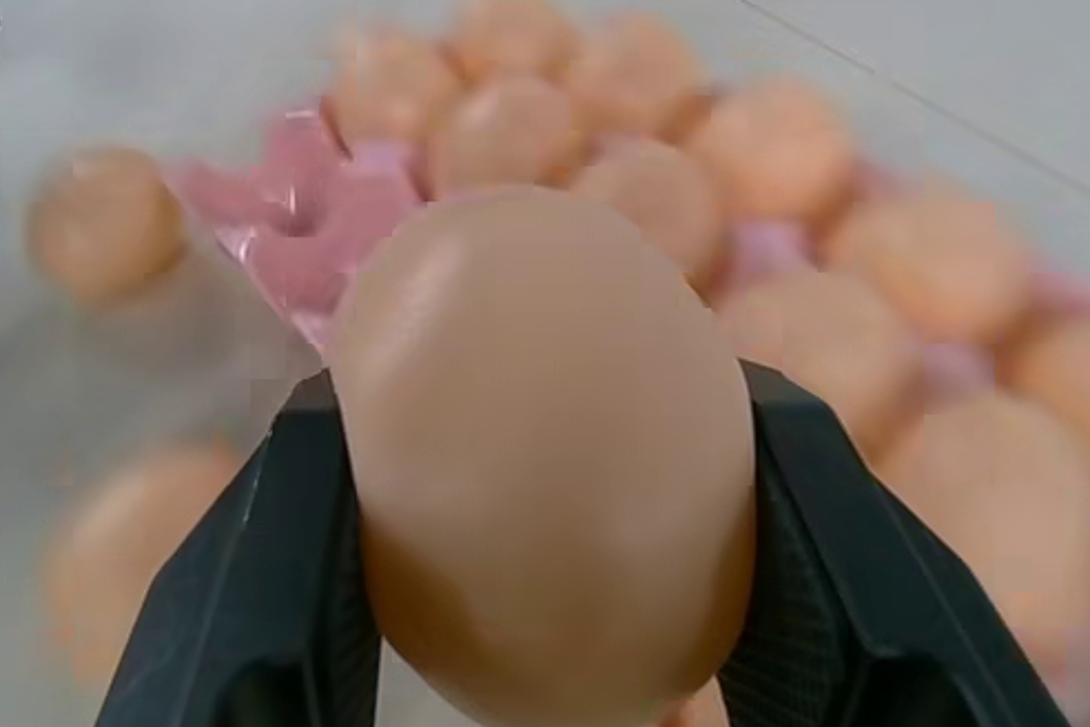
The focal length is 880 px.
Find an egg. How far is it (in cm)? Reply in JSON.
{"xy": [543, 455], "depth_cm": 6.6}
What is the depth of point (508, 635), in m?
0.066
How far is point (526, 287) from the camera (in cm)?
7.1
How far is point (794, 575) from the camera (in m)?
0.063
